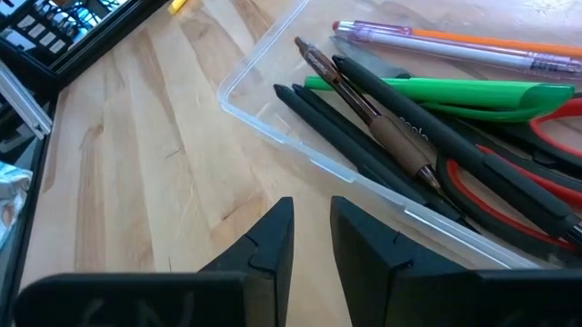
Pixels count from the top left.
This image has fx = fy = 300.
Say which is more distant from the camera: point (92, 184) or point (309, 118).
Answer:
Point (92, 184)
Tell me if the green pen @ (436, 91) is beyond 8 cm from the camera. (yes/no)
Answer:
Yes
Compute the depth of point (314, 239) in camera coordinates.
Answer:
Approximately 15.0 cm
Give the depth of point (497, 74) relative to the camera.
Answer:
Approximately 14.9 cm
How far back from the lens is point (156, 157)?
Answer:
Approximately 25.0 cm
